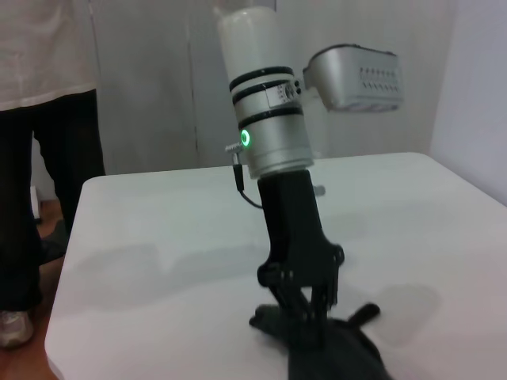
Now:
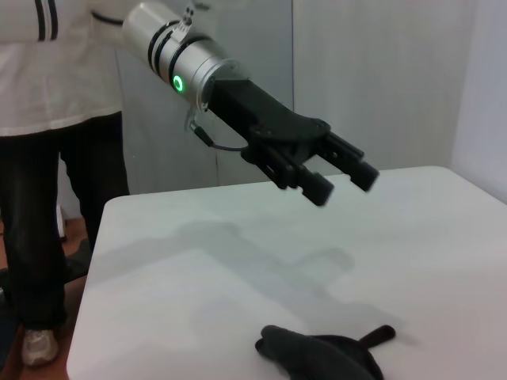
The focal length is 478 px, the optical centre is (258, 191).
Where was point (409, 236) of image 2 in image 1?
[388, 219]
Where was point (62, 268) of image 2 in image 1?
[38, 250]
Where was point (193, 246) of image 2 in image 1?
[173, 227]
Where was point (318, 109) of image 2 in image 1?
hidden
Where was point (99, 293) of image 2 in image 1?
[77, 273]
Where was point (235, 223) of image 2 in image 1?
[216, 205]
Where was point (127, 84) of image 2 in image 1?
[103, 62]
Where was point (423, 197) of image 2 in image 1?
[402, 181]
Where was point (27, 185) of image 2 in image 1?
[0, 164]
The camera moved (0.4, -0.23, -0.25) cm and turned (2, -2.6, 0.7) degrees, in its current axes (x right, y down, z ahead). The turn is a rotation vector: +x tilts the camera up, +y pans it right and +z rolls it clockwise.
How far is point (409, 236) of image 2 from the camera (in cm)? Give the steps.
Same point in image 1: (388, 219)
Lens distortion: small
Corrected for the turn = (388, 219) rotated by (-2, 2.6, -0.7) degrees = (412, 235)
Parallax in x = 412 - 409 = 3 px, too small to triangulate
Depth ≈ 62.5 cm
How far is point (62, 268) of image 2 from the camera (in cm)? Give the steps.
Same point in image 1: (38, 250)
Lens distortion: small
Corrected for the turn = (38, 250) rotated by (-2, 2.6, -0.7) degrees = (64, 268)
Parallax in x = 64 - 62 = 2 px, too small to triangulate
Depth ≈ 138.6 cm
